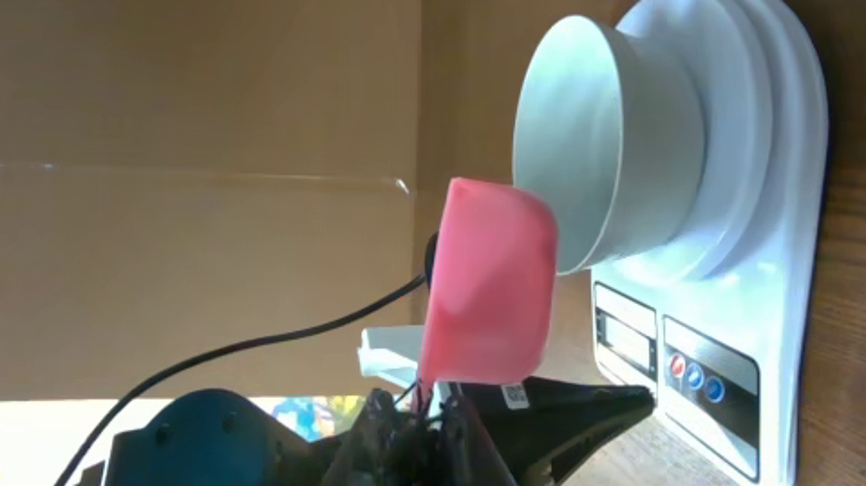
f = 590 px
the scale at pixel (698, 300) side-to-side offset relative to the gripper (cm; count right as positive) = +12.3
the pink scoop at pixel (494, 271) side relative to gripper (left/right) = right
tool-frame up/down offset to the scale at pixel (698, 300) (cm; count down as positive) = +8.0
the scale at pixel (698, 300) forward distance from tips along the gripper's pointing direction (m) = 0.157
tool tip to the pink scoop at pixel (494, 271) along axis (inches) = 0.7
